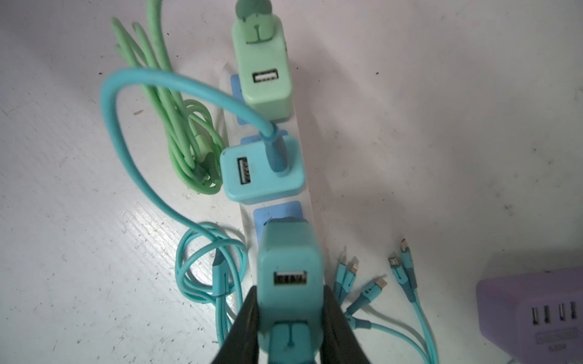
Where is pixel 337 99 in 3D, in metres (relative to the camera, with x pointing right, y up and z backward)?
(0.040, 0.064, -0.176)

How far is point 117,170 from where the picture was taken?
0.165 m

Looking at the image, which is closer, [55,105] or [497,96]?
[55,105]

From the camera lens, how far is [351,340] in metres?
0.062

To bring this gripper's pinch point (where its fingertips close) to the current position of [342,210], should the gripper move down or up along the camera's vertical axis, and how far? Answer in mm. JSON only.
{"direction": "up", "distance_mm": 25}

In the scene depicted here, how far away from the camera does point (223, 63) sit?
17.2 cm

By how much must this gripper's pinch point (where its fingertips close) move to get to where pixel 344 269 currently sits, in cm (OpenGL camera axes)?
(4.6, -2.1, -7.8)

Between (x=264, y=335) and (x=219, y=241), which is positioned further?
(x=219, y=241)

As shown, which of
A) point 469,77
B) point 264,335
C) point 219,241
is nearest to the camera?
point 264,335

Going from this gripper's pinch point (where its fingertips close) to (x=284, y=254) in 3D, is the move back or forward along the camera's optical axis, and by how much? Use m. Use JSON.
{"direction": "back", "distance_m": 0.019}

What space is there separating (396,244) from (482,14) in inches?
8.28

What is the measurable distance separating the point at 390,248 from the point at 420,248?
27 mm

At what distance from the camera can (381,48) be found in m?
0.179

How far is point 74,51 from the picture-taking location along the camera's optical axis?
165 millimetres

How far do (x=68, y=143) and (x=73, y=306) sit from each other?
0.401 feet

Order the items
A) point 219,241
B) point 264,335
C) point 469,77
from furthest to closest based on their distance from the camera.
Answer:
1. point 469,77
2. point 219,241
3. point 264,335

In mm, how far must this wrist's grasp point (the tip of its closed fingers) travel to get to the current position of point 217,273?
80

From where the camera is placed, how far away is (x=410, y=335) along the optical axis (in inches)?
6.98

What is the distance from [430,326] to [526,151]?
172 millimetres

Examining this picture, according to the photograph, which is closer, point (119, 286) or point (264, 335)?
point (264, 335)

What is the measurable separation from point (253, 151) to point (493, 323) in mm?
234

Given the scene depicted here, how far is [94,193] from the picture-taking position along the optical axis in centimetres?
16.4

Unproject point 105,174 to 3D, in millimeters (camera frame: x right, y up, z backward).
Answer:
(-150, 3, -165)

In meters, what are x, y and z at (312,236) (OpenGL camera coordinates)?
(0.009, -0.023, -0.087)

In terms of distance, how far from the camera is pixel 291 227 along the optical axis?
0.094 metres

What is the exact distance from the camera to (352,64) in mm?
178

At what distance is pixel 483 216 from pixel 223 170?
0.736ft
